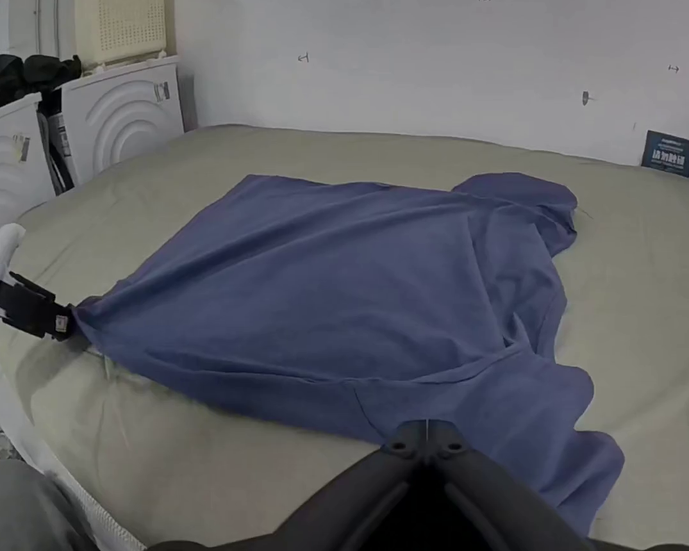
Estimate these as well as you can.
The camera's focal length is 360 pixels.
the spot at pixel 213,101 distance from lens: 149 centimetres
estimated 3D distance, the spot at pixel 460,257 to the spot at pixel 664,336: 26 centimetres
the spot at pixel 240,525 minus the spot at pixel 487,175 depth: -37 centimetres
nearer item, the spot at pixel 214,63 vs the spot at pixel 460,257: the spot at pixel 460,257
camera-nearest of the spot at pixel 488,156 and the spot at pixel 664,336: the spot at pixel 664,336
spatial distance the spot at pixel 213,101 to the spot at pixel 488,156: 125 centimetres
